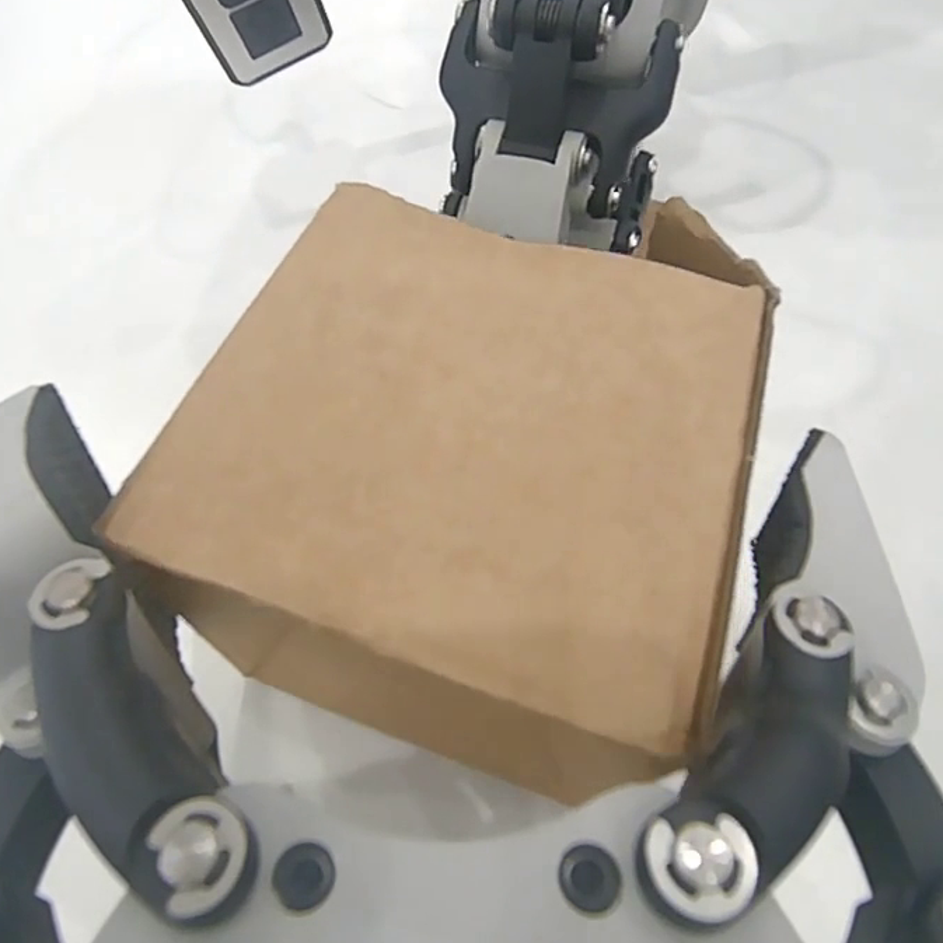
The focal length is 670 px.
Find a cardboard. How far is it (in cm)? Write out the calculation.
Position in the image: (450, 488)
Edges: (223, 344), (738, 548)
Span in the image = √((738 − 223)² + (548 − 344)²) = 554 px
Physical span ≈ 8.5 cm
Distance = focal length × physical span / span in the image = 670 × 8.5 / 554 = 10.3 cm
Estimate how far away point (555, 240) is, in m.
0.131
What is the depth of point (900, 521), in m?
0.178
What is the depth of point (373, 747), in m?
0.148
